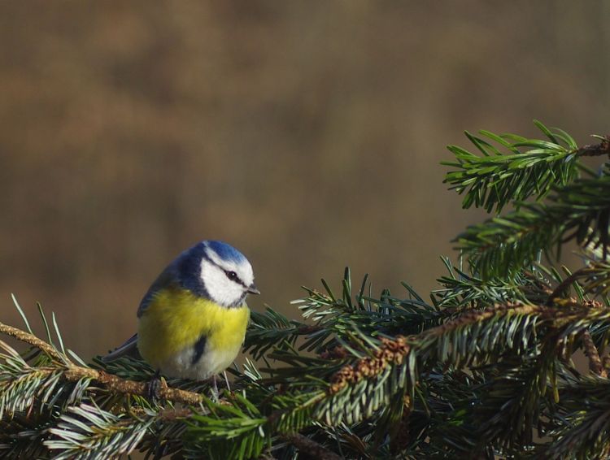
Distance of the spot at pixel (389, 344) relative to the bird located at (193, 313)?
8 in.
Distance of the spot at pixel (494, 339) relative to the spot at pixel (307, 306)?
4 in.
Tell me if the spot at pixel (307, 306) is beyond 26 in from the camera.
No.
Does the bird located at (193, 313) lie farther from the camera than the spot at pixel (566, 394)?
Yes.
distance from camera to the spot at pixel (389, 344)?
13 in.
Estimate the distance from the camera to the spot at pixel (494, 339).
13 in.
